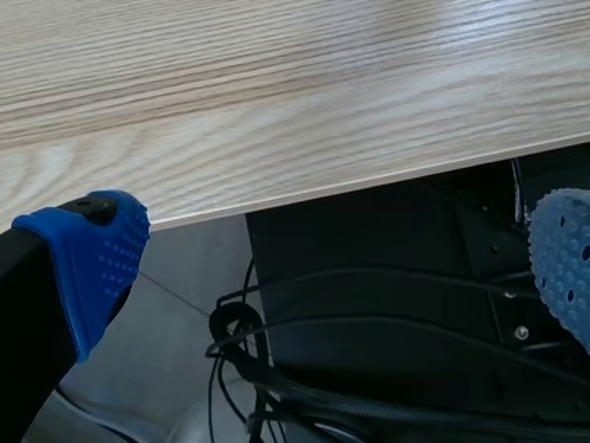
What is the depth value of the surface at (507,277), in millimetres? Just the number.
402
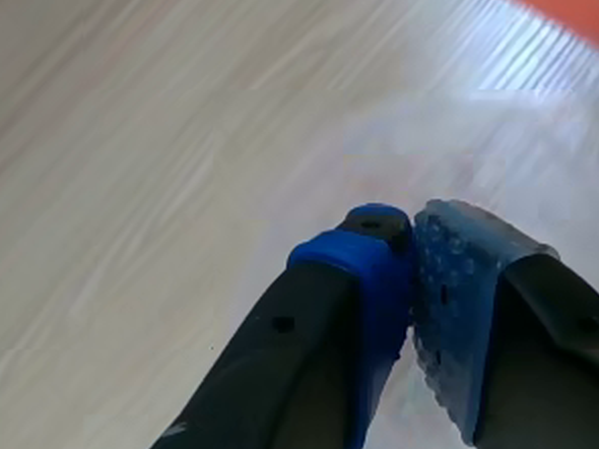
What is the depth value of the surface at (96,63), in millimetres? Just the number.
360
